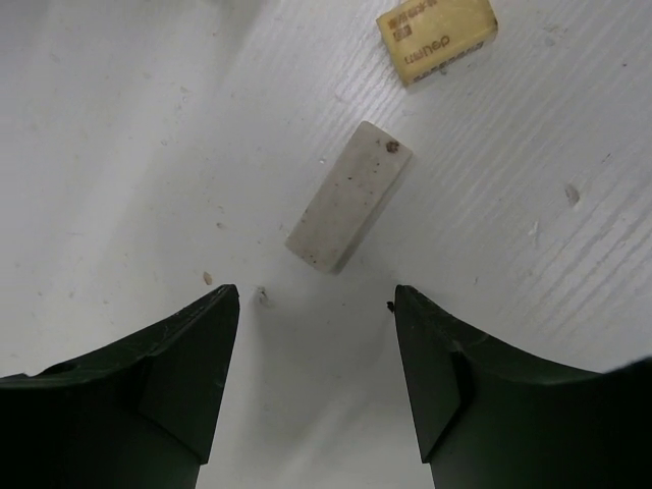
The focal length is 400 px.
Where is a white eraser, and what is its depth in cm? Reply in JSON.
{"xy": [348, 197], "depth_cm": 15.1}
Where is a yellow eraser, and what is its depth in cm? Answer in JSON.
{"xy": [437, 39], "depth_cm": 12.4}
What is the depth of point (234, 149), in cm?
16.2
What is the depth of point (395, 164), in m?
0.145
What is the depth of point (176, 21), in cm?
16.0
